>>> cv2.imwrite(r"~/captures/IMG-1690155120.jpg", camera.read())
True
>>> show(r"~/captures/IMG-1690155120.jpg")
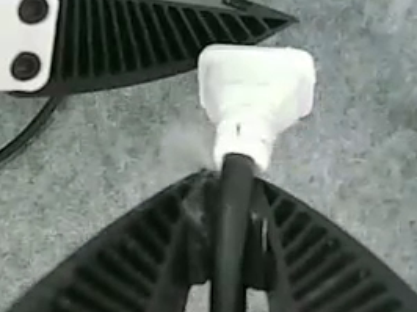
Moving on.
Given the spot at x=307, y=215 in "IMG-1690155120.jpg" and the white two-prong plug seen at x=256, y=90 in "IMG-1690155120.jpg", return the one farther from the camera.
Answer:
the white two-prong plug seen at x=256, y=90 in "IMG-1690155120.jpg"
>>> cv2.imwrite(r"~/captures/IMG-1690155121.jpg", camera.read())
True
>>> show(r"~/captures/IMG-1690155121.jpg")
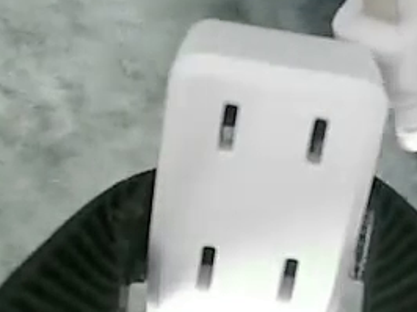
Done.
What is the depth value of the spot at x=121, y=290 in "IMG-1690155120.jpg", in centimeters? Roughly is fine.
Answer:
10 centimetres
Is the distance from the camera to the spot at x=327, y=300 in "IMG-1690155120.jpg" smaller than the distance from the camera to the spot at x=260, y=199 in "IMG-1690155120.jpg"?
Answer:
yes
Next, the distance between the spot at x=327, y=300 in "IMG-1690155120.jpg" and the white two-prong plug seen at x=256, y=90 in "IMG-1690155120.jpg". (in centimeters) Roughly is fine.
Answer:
6 centimetres
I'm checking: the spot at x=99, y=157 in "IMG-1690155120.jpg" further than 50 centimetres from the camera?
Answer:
no
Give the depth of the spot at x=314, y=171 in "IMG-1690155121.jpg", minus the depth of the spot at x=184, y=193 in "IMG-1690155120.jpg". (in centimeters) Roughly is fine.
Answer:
-2 centimetres
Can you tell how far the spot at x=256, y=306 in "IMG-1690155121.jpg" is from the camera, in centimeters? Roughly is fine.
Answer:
12 centimetres
